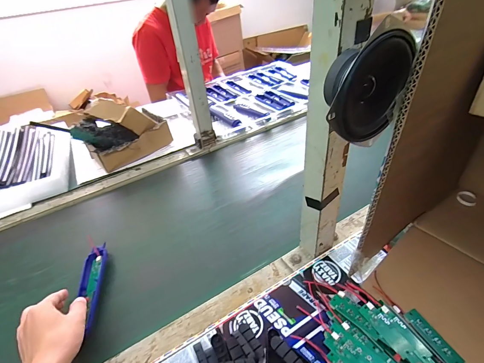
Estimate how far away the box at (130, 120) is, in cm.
79.1
